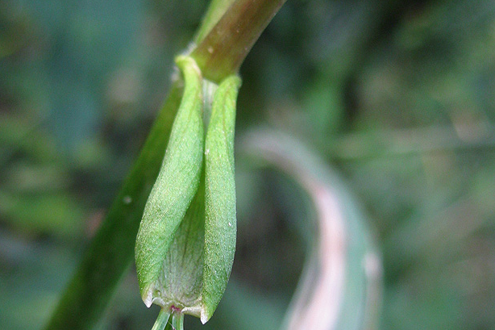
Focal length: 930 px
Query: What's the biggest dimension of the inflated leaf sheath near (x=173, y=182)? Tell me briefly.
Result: It measures roughly 4.0 centimetres.
